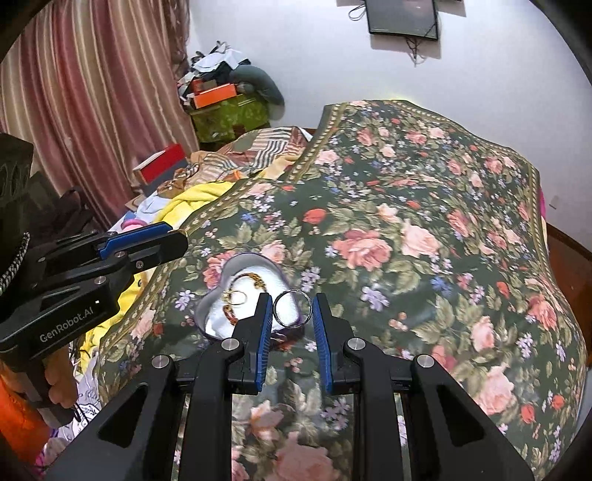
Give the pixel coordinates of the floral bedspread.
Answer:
(426, 241)

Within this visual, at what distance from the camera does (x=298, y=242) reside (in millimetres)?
264

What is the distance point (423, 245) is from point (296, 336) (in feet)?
0.559

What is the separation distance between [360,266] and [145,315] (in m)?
0.282

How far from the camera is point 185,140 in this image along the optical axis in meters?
1.481

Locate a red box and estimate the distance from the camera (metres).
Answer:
(159, 163), 0.949 metres

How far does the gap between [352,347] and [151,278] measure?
0.346 metres

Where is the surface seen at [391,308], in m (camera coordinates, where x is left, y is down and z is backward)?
(-0.094, 0.058, -0.188)

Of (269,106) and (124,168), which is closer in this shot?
(124,168)

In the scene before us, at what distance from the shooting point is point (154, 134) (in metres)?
1.341

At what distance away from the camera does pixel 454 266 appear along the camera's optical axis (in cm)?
20.0

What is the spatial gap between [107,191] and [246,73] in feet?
3.972

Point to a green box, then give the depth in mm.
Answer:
(229, 115), 1271 mm

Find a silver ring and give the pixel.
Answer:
[292,308]

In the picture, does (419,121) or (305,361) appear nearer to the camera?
(305,361)

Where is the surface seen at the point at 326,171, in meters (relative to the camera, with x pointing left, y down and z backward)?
(-0.083, -0.162, -0.482)

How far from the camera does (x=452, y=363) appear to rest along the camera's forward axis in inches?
5.87

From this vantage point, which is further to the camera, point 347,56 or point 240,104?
point 240,104

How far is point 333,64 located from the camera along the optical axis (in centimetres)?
106.3

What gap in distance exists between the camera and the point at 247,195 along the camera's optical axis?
352 millimetres

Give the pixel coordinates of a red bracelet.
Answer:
(231, 313)

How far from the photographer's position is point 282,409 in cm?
15.4
